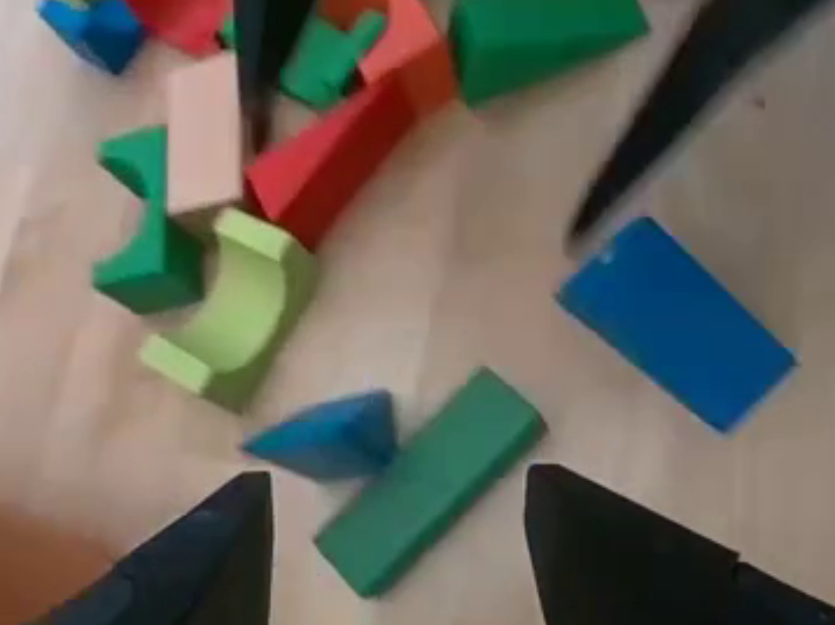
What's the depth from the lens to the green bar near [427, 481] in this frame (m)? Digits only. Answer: 0.224
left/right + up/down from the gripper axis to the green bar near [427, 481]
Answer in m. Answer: right 0.020, down 0.048
